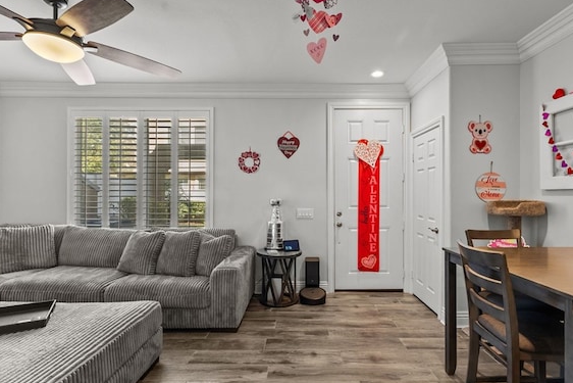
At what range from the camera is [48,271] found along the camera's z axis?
345 cm

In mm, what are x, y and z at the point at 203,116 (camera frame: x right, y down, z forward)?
(-1037, -936, 4231)

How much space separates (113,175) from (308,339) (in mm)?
3079

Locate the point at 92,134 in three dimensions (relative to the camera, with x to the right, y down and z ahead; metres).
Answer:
(-2.41, -0.71, 4.26)

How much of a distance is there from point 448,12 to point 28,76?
450cm

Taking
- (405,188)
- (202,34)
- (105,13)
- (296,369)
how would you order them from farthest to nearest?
1. (405,188)
2. (202,34)
3. (296,369)
4. (105,13)

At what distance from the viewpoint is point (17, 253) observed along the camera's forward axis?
11.7 feet

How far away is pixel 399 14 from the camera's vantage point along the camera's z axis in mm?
2493

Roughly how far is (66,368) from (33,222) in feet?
11.3

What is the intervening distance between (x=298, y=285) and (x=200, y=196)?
5.40 feet

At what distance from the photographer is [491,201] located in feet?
9.32

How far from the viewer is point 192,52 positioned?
3259 mm

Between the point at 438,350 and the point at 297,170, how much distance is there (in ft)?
8.02

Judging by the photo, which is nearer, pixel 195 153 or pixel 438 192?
pixel 438 192

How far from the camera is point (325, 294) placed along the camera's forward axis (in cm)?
388

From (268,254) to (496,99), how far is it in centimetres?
273

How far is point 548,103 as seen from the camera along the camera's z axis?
265 centimetres

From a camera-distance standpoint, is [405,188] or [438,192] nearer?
[438,192]

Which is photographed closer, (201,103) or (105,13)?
(105,13)

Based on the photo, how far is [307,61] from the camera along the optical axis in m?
3.43

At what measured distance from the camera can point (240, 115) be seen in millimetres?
4224

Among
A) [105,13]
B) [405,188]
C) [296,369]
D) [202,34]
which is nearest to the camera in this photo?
[105,13]

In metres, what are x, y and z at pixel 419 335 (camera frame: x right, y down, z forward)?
(1.18, 1.27, 2.93)
